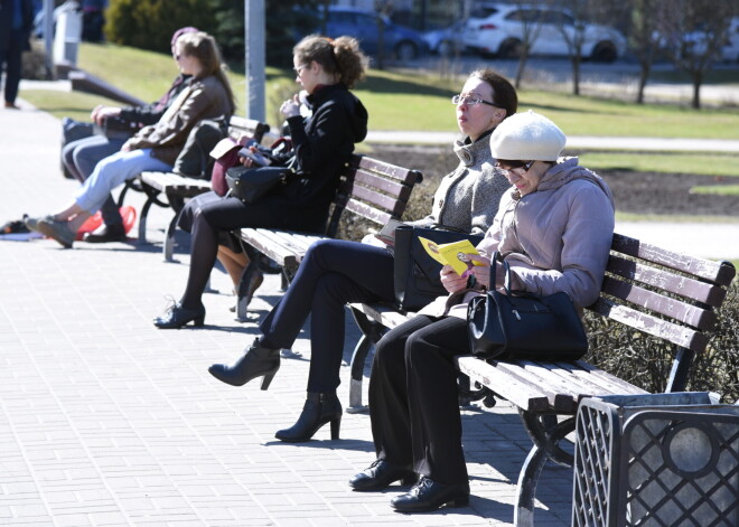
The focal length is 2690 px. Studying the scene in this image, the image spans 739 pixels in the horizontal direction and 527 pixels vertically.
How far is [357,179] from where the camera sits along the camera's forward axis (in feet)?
46.4

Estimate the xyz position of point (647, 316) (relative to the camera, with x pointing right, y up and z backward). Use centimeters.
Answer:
(95, -18, -923)

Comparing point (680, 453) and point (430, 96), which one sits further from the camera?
point (430, 96)

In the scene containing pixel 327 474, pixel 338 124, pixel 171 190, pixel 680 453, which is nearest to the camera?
pixel 680 453

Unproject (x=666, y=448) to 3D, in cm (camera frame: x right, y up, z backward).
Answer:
(79, -49, -715)

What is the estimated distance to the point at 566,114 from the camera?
5244 centimetres

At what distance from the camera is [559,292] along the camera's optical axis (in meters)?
9.01

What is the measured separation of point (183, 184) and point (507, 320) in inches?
367

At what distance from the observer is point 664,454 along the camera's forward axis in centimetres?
715

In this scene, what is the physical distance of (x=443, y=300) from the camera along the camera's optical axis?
995 centimetres

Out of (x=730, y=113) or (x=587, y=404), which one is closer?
(x=587, y=404)

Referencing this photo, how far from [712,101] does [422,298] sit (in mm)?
54159

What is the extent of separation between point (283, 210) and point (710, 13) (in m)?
46.9

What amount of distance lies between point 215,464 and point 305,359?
3568mm

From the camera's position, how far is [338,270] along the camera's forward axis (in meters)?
11.1

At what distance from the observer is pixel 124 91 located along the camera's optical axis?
50719mm

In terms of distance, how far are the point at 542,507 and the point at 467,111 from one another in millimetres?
1983

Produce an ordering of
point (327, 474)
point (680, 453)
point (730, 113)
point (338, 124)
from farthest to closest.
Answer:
point (730, 113) → point (338, 124) → point (327, 474) → point (680, 453)

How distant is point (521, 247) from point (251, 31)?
11.3m

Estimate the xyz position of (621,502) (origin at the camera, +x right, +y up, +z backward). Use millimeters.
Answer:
(674, -639, -7184)

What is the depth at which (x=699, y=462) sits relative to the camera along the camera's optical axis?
724cm

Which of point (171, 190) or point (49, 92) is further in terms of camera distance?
point (49, 92)

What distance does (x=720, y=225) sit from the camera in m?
25.0
